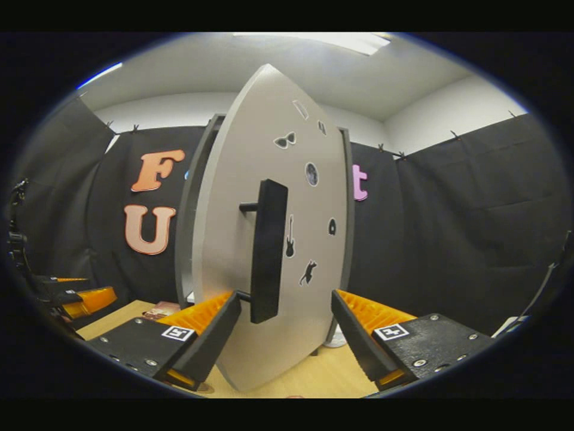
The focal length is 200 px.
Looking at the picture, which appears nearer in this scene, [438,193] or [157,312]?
[157,312]

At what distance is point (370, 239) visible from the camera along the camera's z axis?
1.035 meters

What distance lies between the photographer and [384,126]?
2252 mm

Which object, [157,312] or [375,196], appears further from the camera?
[375,196]

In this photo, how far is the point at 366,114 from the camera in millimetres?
2186

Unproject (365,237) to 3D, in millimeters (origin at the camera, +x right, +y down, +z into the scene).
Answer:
(458, 147, 1034)

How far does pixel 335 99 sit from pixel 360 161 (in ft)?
5.121

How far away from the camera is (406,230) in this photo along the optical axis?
1054mm

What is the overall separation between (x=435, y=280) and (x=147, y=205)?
1637 mm

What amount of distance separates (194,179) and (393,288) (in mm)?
1236

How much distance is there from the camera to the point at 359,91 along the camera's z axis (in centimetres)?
174.7

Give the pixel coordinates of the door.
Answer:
(272, 149)

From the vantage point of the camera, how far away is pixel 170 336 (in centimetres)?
5.9

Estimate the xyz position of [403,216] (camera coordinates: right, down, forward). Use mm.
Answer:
(785, 2, 1102)

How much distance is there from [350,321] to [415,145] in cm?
237.6

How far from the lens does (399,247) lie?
1.045 meters

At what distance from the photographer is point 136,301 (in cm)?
69.6

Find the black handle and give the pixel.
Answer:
(267, 251)
